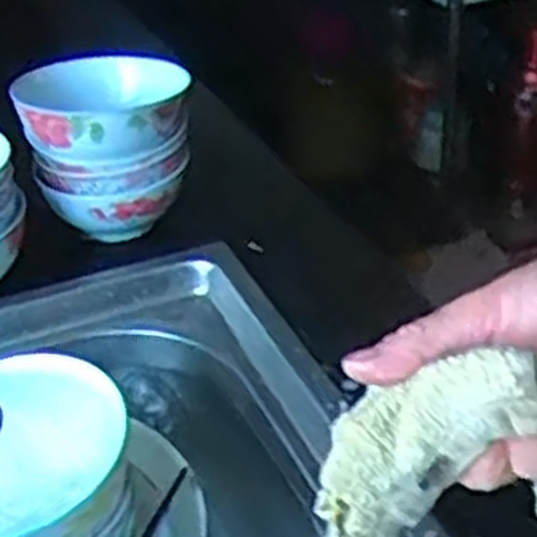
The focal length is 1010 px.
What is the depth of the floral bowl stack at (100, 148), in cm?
73.8
